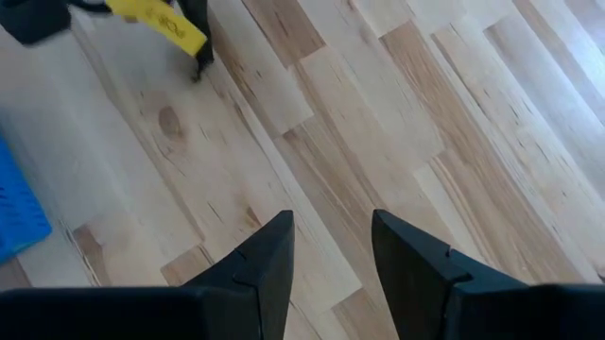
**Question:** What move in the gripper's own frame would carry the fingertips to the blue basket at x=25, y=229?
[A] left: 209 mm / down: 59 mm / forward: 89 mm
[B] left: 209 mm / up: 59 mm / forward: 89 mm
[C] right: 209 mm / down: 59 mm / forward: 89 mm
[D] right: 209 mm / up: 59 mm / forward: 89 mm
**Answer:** A

